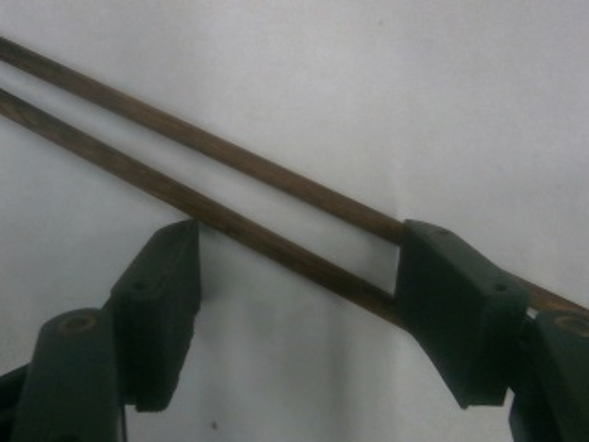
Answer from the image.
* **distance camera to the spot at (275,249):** 11 cm
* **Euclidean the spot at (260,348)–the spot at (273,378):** 1 cm
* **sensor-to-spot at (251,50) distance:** 10 cm
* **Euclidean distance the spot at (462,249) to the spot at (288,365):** 6 cm
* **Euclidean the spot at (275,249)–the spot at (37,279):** 6 cm
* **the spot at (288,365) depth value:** 11 cm
